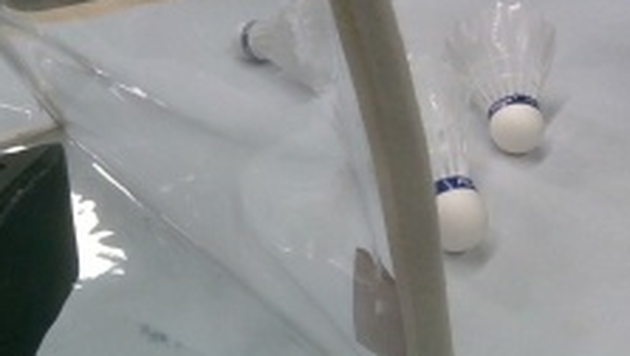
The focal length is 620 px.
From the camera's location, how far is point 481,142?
322 mm

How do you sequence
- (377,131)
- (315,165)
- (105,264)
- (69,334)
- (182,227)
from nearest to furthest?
(377,131)
(69,334)
(105,264)
(182,227)
(315,165)

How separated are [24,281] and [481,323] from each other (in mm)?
170

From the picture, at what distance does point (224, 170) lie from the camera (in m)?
0.290

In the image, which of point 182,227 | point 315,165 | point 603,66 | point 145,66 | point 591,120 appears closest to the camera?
point 182,227

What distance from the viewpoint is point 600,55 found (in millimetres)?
436

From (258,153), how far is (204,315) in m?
0.110

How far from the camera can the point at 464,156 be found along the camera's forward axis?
293mm

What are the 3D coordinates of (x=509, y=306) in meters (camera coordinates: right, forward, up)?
(0.068, 0.221, -0.045)

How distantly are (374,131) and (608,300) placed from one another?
0.511 ft

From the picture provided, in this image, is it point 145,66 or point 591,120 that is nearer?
point 591,120

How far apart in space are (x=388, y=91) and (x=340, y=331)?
0.118 meters

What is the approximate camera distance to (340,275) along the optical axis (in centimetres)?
23.2

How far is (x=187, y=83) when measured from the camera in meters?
0.369

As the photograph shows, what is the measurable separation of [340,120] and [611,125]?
151 millimetres

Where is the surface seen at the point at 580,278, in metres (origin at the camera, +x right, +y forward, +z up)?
(0.099, 0.235, -0.037)

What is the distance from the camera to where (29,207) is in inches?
3.01

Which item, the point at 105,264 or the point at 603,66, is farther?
the point at 603,66

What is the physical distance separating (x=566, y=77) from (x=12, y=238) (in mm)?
389

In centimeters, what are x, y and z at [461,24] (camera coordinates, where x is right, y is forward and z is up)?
(8.1, 33.5, 8.5)

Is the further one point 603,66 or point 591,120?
point 603,66

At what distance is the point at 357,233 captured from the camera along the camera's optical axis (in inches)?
10.00

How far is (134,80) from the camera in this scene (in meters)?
0.369
